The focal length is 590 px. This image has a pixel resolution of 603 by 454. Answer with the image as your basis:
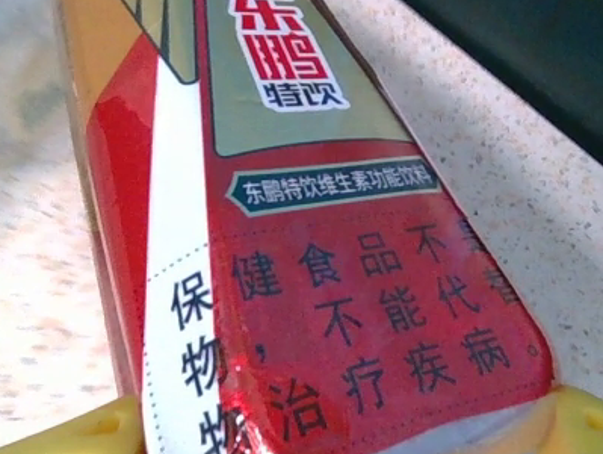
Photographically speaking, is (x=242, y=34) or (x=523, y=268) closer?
(x=242, y=34)

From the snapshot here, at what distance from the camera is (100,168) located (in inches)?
3.83

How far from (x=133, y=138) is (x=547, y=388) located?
0.07 metres

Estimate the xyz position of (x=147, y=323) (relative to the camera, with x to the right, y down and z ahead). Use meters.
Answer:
(-0.020, 0.012, 0.079)

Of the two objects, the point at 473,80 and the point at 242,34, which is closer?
the point at 242,34

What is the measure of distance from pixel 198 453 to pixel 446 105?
0.758ft

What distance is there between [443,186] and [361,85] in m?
0.02

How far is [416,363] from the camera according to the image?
0.246 ft

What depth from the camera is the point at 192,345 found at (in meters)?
0.07

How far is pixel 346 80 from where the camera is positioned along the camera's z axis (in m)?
0.10

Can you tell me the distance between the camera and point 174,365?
0.07 meters

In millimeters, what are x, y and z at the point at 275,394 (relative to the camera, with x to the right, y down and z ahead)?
(-3, 19, 70)

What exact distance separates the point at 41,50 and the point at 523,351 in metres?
0.23

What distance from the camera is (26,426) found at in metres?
0.17

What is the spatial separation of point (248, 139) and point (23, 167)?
0.514 ft

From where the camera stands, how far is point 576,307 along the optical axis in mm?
224

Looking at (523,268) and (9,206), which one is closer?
(9,206)

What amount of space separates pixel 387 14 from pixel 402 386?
0.854ft

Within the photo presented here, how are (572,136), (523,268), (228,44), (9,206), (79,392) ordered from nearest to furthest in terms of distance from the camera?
(228,44) < (79,392) < (9,206) < (523,268) < (572,136)

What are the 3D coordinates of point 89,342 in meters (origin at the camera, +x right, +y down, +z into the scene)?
(-0.066, 0.036, 0.189)

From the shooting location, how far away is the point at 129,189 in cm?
9.0

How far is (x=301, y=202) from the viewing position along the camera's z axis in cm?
8.5

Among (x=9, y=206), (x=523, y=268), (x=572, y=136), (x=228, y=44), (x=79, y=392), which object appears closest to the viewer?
(x=228, y=44)
